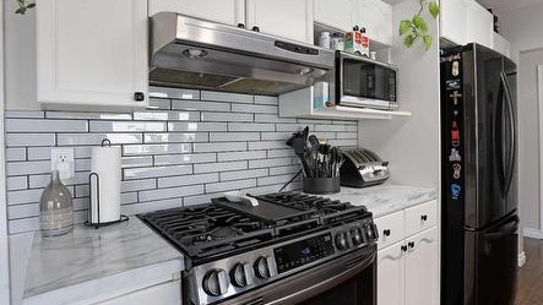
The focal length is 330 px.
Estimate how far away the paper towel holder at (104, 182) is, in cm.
121.6
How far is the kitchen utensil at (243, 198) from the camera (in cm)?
152.1
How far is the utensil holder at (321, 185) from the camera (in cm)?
188.6
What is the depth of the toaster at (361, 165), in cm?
216.4
